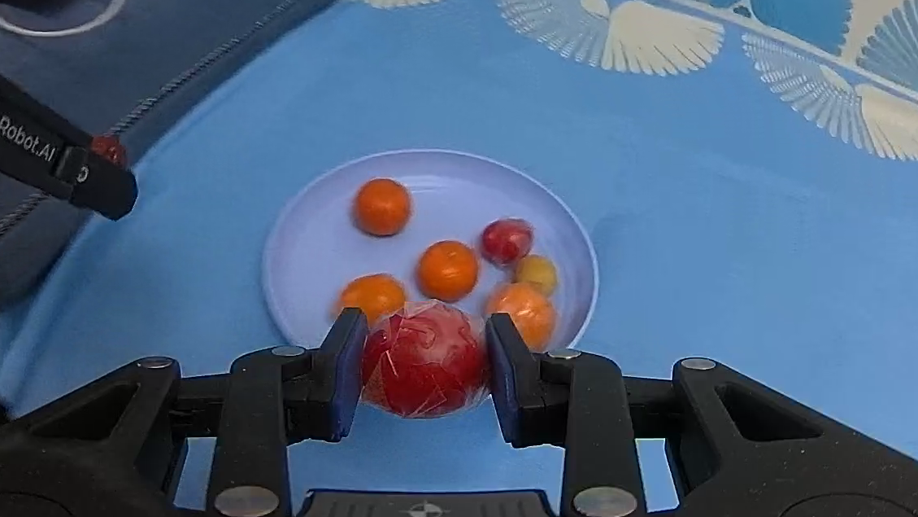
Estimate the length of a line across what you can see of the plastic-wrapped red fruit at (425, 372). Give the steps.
Physical size ≈ 2.6 cm
Endpoints: (425, 302), (425, 417)
Size in the image = 417 − 302 = 115 px
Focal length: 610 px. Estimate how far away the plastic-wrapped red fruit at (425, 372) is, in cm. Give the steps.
Depth = focal length × physical size / size in the image = 610 × 2.6 / 115 = 13.8 cm
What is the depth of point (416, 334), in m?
0.128
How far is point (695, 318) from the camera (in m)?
0.361
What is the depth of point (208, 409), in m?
0.088
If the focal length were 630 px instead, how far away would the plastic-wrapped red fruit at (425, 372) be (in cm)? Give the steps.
Depth = focal length × physical size / size in the image = 630 × 2.6 / 115 = 14.2 cm
